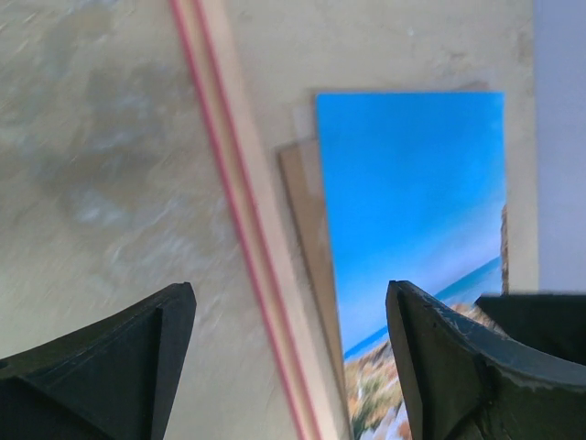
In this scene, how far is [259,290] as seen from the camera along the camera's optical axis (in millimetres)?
260

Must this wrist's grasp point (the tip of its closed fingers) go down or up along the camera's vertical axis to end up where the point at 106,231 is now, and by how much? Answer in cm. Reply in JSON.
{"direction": "up", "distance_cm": 2.1}

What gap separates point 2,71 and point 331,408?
295 mm

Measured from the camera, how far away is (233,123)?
241mm

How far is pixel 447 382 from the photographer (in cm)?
9.0

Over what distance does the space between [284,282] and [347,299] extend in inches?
2.50

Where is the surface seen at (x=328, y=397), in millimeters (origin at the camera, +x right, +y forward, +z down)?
(28, 304, 139)

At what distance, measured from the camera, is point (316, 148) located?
28.0 centimetres

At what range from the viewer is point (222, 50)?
0.766 ft

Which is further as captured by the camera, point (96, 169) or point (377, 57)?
point (377, 57)

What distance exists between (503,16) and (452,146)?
20.0 centimetres

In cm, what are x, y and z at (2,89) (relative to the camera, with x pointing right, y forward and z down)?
(-12.3, 17.1, -5.5)

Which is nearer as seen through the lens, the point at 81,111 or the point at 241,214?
the point at 81,111

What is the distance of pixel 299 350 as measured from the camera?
284 millimetres

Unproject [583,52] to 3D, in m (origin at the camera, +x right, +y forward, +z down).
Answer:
(0.391, 0.507, -0.225)

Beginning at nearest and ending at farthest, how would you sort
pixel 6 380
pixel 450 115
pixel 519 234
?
pixel 6 380
pixel 450 115
pixel 519 234

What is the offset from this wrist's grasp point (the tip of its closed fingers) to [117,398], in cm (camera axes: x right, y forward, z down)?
(-4.0, -5.7, 1.4)

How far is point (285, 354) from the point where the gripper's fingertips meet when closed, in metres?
0.145

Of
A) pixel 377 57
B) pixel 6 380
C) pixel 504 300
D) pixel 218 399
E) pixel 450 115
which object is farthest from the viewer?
pixel 450 115

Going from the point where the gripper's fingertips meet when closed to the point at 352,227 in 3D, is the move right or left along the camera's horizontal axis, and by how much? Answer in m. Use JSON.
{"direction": "right", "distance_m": 0.048}

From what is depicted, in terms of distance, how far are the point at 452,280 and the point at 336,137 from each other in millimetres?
222

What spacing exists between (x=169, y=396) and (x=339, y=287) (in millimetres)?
192

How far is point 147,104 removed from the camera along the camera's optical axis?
8.21 inches

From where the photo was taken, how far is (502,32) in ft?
1.493

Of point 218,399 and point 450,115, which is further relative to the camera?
point 450,115

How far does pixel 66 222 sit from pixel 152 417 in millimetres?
117

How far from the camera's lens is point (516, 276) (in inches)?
20.77
